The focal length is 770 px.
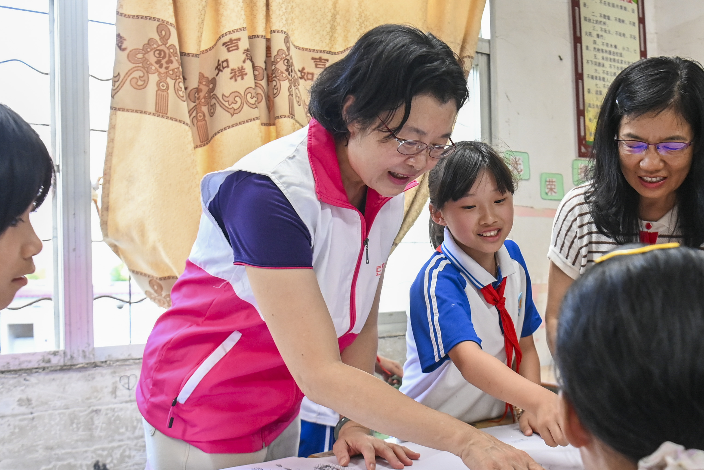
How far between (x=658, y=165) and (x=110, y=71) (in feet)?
5.77

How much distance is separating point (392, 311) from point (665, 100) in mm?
1690

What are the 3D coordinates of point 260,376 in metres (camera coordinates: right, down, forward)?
(-0.16, 0.26, 1.44)

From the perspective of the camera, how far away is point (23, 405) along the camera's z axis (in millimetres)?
2283

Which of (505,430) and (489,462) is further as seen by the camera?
(505,430)

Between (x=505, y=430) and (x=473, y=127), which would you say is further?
(x=473, y=127)

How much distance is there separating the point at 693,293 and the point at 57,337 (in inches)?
85.7

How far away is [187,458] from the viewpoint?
1.46 m

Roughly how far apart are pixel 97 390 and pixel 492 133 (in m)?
1.82

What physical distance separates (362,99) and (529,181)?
2.11 metres

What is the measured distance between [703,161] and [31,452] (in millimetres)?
1937

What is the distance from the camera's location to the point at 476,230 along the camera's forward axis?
191 cm

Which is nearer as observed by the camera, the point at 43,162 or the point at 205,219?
the point at 43,162

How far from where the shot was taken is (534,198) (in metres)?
3.32

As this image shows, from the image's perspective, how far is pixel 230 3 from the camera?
256cm

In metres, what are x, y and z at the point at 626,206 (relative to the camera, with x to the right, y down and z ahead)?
(0.63, -0.07, 1.73)

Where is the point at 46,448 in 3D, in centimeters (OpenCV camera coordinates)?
(-84, 60, 231)

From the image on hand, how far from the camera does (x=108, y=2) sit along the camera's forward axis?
2598 millimetres

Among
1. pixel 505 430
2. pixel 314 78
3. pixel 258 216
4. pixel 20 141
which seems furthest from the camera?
pixel 314 78

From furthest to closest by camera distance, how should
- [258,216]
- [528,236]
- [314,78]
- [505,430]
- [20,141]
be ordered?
[528,236], [314,78], [505,430], [258,216], [20,141]

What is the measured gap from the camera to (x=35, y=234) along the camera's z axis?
43.5 inches

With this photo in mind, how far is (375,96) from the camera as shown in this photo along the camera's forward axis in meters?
1.32

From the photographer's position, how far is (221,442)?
4.75ft
